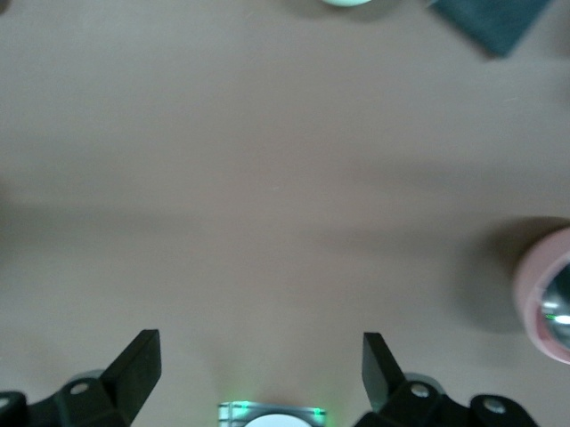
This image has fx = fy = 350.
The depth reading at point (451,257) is 49.7cm.
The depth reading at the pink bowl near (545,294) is 45.5cm.
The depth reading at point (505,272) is 50.3cm.
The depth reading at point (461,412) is 10.1cm.
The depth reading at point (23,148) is 45.9cm.
